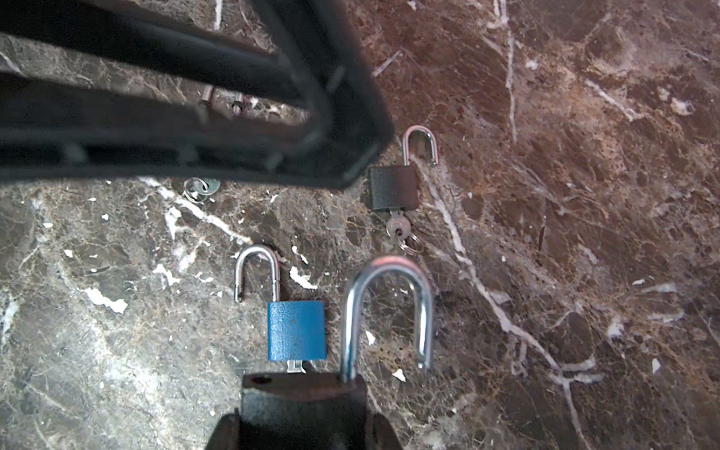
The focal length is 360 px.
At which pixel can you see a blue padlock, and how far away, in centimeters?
[295, 329], 22.3 centimeters

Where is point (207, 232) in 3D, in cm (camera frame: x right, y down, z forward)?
(-10.9, 0.5, 24.1)

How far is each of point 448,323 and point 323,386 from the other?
18.0cm

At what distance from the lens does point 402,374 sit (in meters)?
0.242

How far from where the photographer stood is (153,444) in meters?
0.209

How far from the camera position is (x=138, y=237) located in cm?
23.3

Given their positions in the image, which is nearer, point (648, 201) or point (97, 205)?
point (97, 205)

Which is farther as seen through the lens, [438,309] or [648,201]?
[648,201]

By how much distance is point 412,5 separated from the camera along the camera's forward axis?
30.1cm

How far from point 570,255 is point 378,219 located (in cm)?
13.2

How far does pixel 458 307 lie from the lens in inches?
10.12

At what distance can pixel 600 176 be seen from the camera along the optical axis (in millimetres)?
292

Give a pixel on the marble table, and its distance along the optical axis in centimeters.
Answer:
[624, 115], 30.5 centimeters

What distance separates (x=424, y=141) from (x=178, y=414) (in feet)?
0.798

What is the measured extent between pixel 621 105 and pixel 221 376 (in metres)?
0.340

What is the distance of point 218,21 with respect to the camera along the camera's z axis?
27.5 centimetres

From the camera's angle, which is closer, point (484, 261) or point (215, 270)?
point (215, 270)

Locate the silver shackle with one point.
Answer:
[352, 323]

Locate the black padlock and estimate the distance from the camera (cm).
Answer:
(395, 190), 25.4 cm

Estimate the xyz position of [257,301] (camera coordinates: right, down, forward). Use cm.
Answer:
(-7.1, 4.9, 23.7)

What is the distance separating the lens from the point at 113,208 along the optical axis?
0.767 feet
